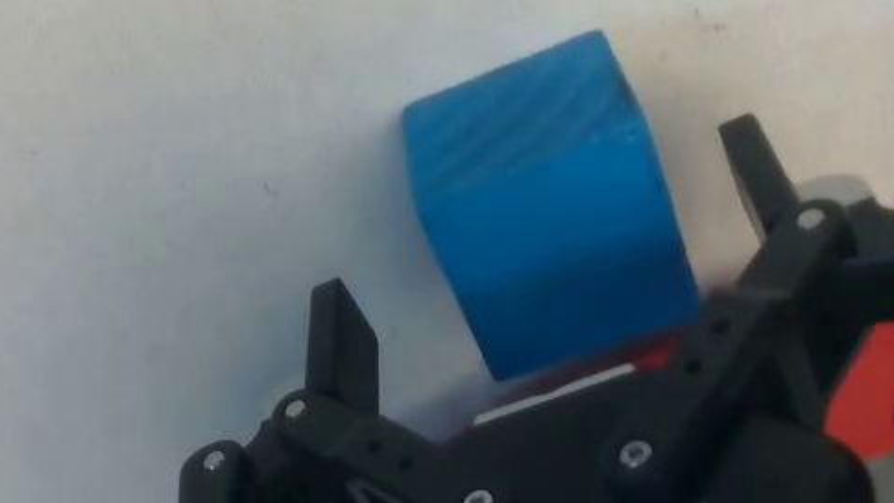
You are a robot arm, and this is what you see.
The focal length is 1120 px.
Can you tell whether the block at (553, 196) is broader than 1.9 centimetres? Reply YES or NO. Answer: YES
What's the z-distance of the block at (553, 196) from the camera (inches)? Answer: 8.8
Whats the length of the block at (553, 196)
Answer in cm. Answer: 6.7
